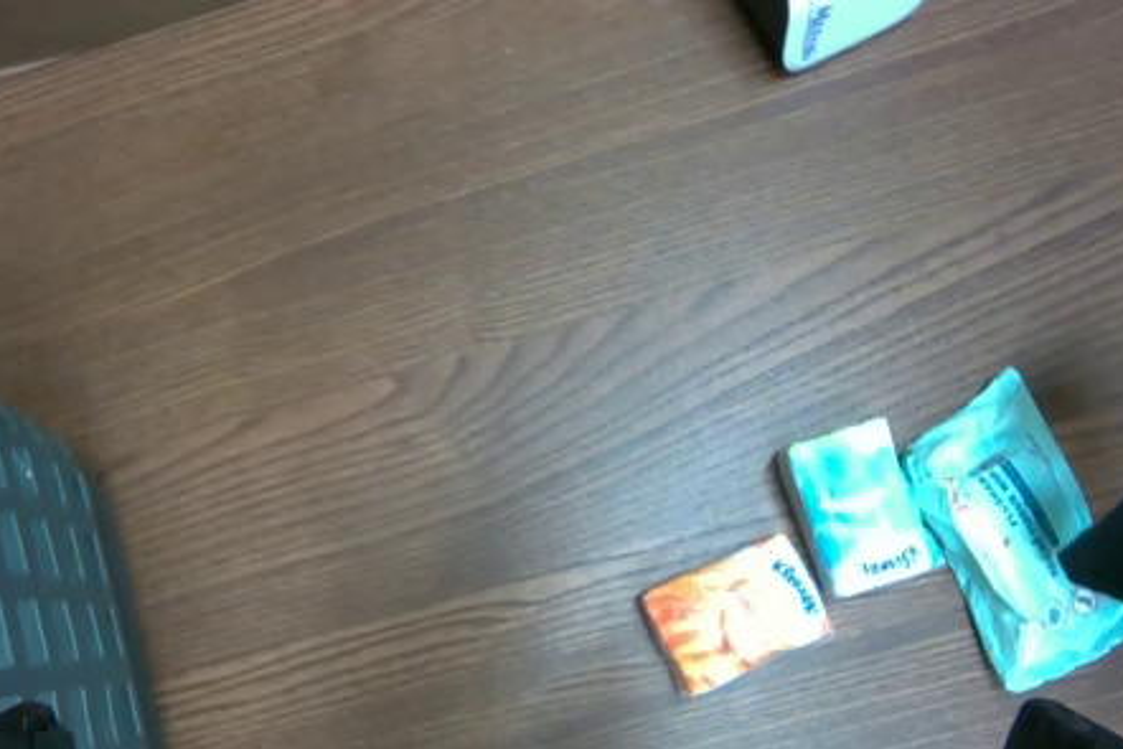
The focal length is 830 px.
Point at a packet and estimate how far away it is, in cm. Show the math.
Position in the image: (999, 496)
Opposite edges: (955, 418), (1081, 665)
Span in pixels = sqrt((1081 - 955)**2 + (665 - 418)**2) = 277 px
Actual span ~ 12.4 cm
Depth = focal length * actual span / span in pixels = 830 * 12.4 / 277 = 37.2 cm
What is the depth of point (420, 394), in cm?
44.0
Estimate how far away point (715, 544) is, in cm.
41.2
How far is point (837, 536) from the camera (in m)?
0.378
